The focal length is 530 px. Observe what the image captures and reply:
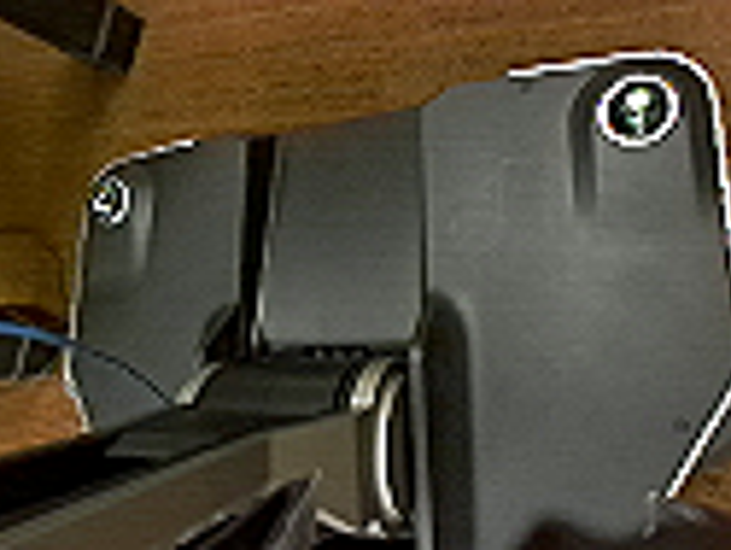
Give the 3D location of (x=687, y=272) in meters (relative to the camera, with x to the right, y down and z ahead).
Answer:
(0.232, -0.002, 0.365)

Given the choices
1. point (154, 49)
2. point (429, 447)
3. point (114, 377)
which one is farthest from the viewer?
point (154, 49)

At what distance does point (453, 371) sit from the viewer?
0.411 metres

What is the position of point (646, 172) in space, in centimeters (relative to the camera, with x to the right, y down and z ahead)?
(21.1, -7.7, 38.3)

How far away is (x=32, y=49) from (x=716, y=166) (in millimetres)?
1120

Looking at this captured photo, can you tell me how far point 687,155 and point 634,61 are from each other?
0.084 m

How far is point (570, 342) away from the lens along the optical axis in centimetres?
38.8

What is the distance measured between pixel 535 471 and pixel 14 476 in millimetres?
315

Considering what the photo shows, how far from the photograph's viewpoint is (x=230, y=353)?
51.0cm

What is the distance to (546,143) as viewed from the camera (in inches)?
16.42

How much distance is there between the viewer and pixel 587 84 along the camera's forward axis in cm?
40.7

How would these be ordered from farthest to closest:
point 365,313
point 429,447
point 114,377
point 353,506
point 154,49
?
point 154,49 > point 114,377 > point 365,313 > point 429,447 > point 353,506

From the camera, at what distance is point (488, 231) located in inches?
16.76

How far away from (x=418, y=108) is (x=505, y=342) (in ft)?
0.851

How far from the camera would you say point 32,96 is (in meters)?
1.029

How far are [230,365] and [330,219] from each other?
0.188 m

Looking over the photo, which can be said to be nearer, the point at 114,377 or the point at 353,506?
the point at 353,506

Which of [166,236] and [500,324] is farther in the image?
[166,236]

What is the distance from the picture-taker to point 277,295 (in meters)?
0.535

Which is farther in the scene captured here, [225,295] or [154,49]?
[154,49]

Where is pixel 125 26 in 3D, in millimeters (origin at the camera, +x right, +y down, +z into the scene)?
(-373, -390, 855)

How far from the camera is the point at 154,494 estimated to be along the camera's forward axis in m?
0.217

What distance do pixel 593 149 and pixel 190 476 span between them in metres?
0.355
